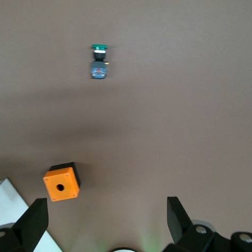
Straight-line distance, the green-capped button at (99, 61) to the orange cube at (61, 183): 13.0in.
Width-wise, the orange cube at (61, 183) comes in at 3.3in.
